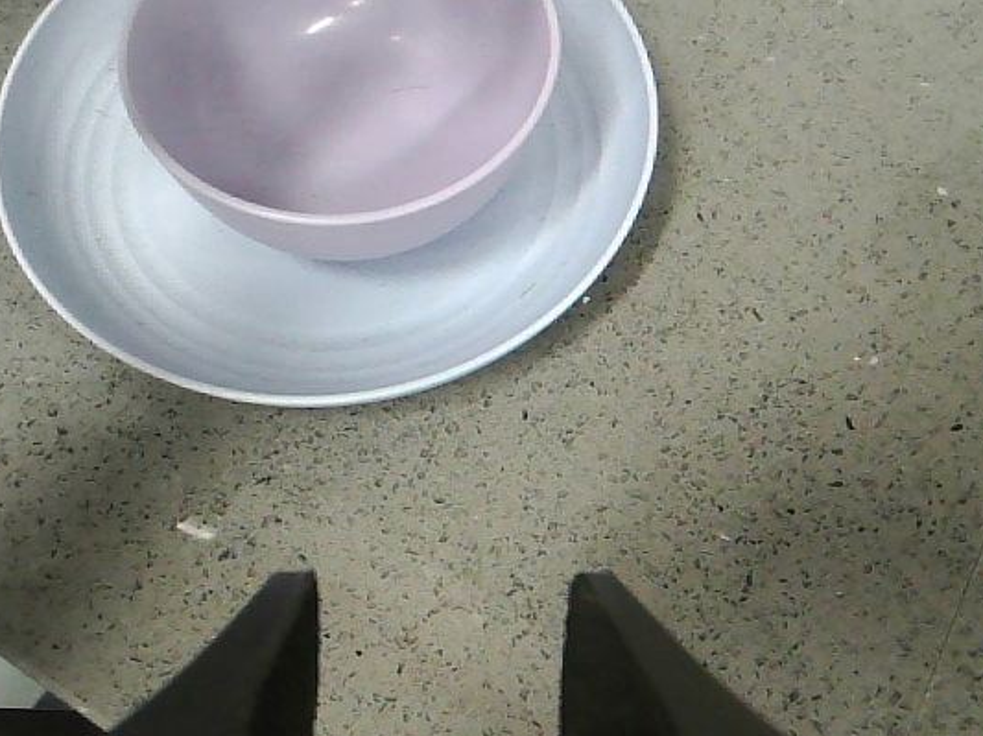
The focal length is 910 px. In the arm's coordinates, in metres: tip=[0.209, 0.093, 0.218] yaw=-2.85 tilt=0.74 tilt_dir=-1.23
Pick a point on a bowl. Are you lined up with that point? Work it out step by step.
Bowl: pixel (343, 128)
Going straight down, the gripper lands at: (460, 708)
Error right in the image ≈ -0.044 m
Error up in the image ≈ 0.201 m
Image right, in the arm's axes = (cos(yaw), sin(yaw)) = (cos(-2.85), sin(-2.85)) = (-0.958, -0.287)
Image up, in the arm's axes = (-sin(yaw), cos(yaw)) = (0.287, -0.958)
Move = error right · image right + error up · image up = -0.044 · (-0.958, -0.287) + 0.201 · (0.287, -0.958) = (0.100, -0.180) m
Goal = tip + move = (0.209, 0.093) + (0.100, -0.180) = (0.309, -0.087) m
Length of the move = √(0.100² + (-0.180)²) = 0.206 m
Lined up (within 0.02 m)? 0.206 ≥ 0.02, so no
